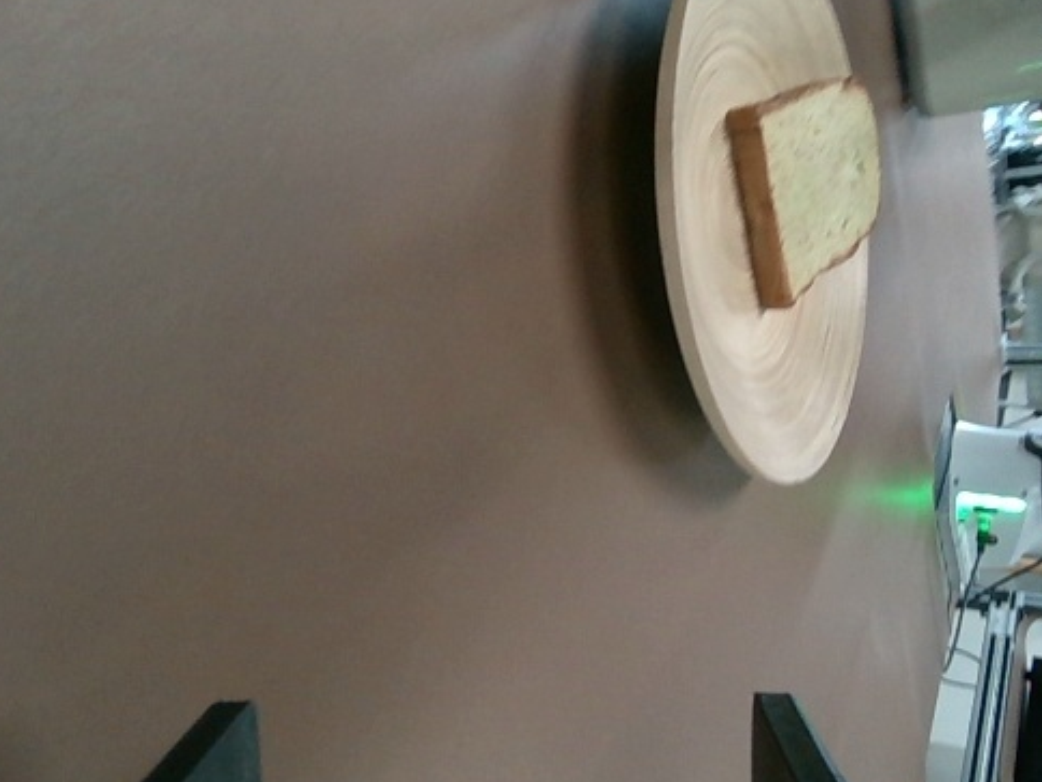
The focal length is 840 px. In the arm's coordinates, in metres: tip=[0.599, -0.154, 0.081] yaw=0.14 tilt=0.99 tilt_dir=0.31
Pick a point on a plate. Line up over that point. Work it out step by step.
Plate: at (782, 378)
Where the gripper would land: (237, 653)
Offset right in the picture ≈ 0.357 m
Offset up in the picture ≈ 0.088 m
Picture right, in the arm's axes = (cos(yaw), sin(yaw)) = (cos(0.14), sin(0.14)) = (0.990, 0.140)
Picture up, in the arm's axes = (-sin(yaw), cos(yaw)) = (-0.140, 0.990)
Move = offset right × picture right + offset up × picture up = 0.357 × (0.990, 0.140) + 0.088 × (-0.140, 0.990) = (0.341, 0.137) m
Goal = tip + move = (0.599, -0.154) + (0.341, 0.137) = (0.940, -0.017) m
Length of the move = √(0.341² + 0.137²) = 0.367 m
Already lined up (within 0.02 m)? 0.367 ≥ 0.02, so no
